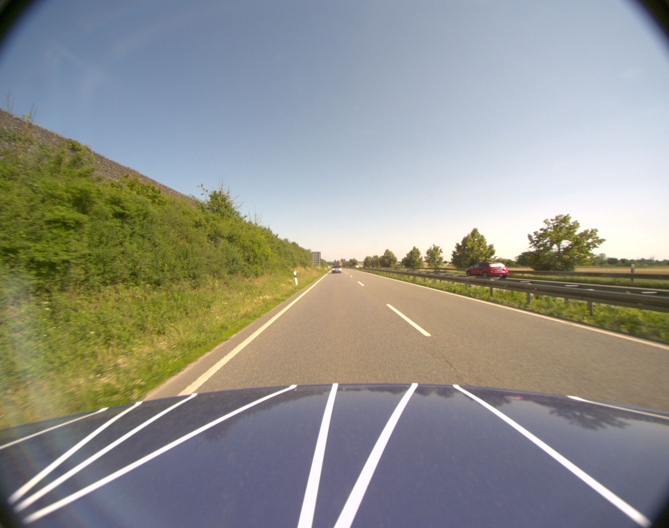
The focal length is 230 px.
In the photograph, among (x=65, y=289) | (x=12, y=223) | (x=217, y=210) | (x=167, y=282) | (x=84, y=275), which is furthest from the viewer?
(x=217, y=210)

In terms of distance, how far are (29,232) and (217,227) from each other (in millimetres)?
9363

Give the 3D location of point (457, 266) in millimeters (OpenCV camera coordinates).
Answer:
(20501, -30, 39493)

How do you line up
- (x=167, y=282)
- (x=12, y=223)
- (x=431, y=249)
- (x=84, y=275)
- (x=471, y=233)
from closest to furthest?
1. (x=12, y=223)
2. (x=84, y=275)
3. (x=167, y=282)
4. (x=471, y=233)
5. (x=431, y=249)

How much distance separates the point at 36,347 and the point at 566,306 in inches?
538

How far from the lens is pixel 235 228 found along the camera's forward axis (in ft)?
54.3

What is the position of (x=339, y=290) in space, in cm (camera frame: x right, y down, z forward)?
(25, 150, 1455)

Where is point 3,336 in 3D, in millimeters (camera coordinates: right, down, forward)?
(-6162, 1296, 4355)

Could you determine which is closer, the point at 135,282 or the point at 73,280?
the point at 73,280

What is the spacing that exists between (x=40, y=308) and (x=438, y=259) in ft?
183

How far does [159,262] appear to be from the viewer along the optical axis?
8853mm

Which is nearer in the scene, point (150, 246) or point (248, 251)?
point (150, 246)

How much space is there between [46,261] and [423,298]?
11725mm

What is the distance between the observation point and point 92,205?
6464 millimetres

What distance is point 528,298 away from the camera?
8.56 m

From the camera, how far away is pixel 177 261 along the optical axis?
10429mm

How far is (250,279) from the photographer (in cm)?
1687

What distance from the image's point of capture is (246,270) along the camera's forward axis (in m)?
16.4

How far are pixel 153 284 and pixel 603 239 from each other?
109ft

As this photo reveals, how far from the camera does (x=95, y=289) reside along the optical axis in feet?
21.1

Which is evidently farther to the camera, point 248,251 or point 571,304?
point 248,251

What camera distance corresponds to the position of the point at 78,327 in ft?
17.4

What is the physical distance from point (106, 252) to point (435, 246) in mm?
53948
